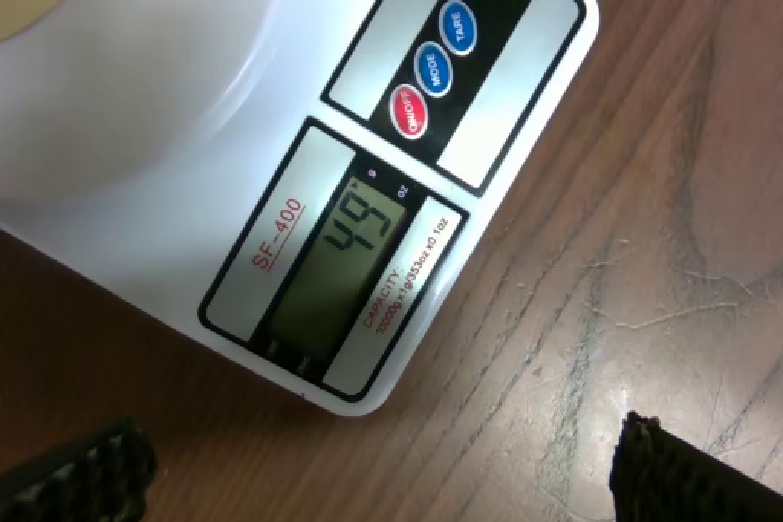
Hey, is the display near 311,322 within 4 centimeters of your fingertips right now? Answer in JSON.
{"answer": false}

